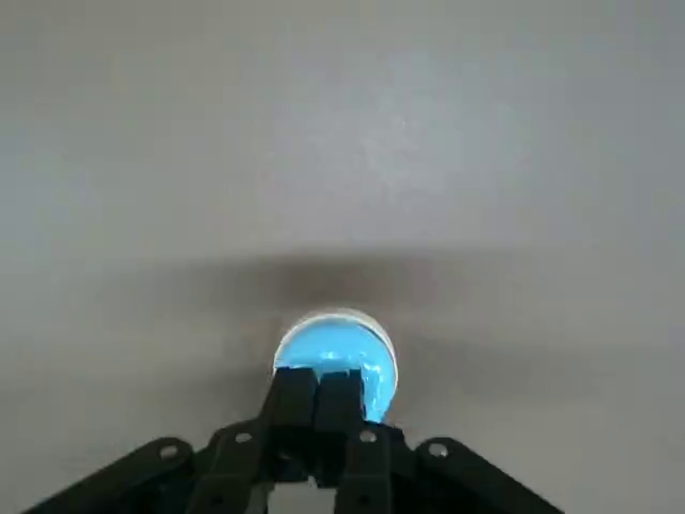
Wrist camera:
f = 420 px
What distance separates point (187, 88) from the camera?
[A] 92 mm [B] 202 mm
[B] 202 mm
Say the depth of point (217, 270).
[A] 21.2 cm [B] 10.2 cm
[A] 21.2 cm
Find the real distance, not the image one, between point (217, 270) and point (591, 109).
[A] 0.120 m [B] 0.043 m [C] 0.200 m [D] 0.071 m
[C] 0.200 m
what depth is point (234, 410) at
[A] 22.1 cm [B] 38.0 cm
[A] 22.1 cm
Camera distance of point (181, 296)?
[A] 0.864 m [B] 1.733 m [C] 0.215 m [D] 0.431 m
[C] 0.215 m
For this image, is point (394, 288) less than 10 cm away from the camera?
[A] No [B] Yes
[A] No
